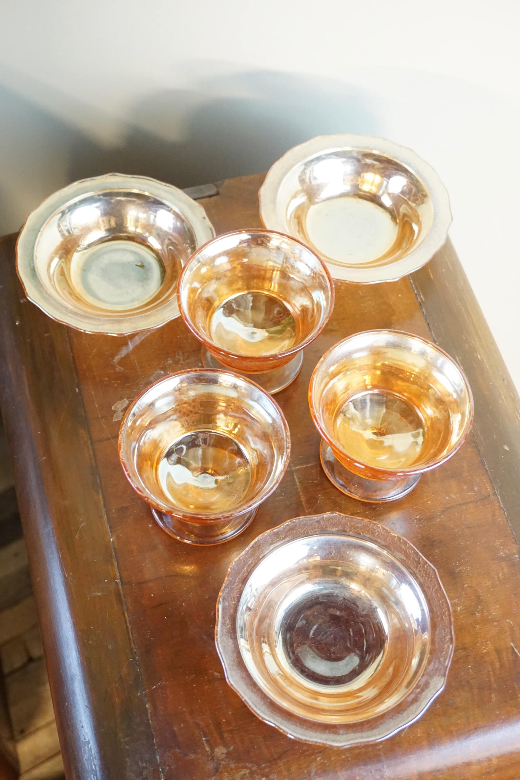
[INFO] direct distance the shallow glass saucer at 334,630–the marigold glass cup at 203,453 (centimeters): 12.2
[INFO] the spot at 157,138/the marigold glass cup at 203,453 farther from lens: spot at 157,138
[INFO] the shallow glass saucer at 334,630 depth (centimeters): 56.0
[INFO] closer one (the spot at 49,98, the spot at 289,554): spot at 289,554
